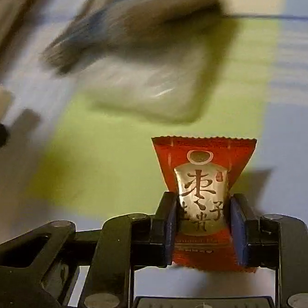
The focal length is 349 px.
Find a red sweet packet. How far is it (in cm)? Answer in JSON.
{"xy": [204, 192], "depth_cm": 13.1}
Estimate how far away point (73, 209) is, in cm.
20.5
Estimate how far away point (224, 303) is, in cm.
5.8
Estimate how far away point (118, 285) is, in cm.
6.3
